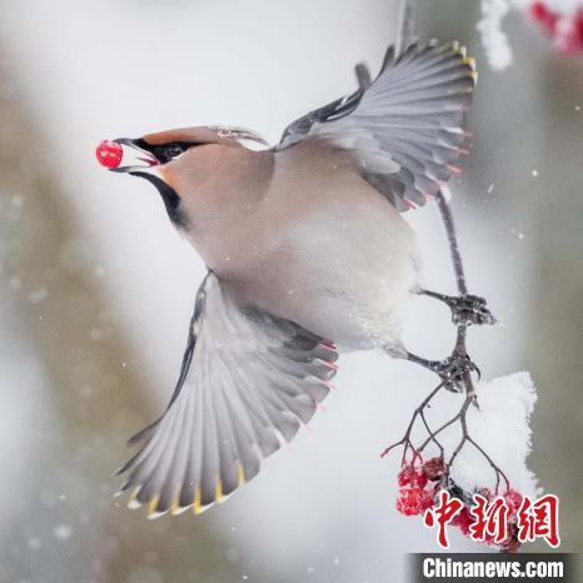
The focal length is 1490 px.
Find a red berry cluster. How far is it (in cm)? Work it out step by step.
Position in the image: (428, 489)
Edges: (398, 476), (518, 528)
Size in pixels = sqrt((518 - 398)^2 + (528 - 476)^2) = 131 px
Actual size ≈ 4.4 cm
Distance from the camera = focal length * actual size / size in pixels = 1490 * 4.4 / 131 = 50.0 cm
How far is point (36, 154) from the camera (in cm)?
63.0
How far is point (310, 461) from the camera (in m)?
0.598
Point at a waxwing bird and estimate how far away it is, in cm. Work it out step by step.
Position in the image: (293, 263)
Edges: (150, 514), (432, 41)
Size in pixels = sqrt((432 - 150)^2 + (514 - 41)^2) = 551 px
Actual size ≈ 18.6 cm
Distance from the camera = focal length * actual size / size in pixels = 1490 * 18.6 / 551 = 50.3 cm
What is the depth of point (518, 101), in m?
0.576
